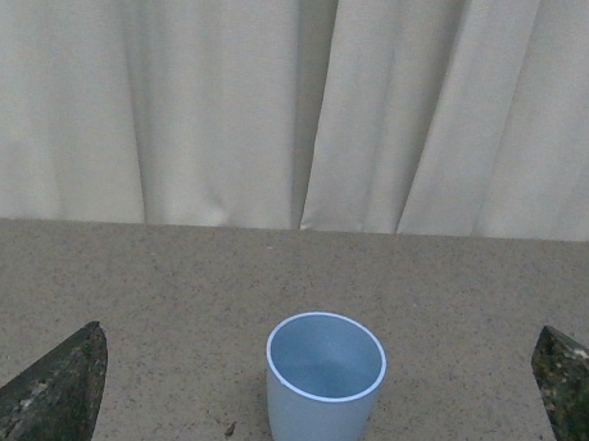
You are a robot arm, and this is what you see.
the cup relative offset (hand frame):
right: 3.3 cm, then down: 20.1 cm, then forward: 21.6 cm
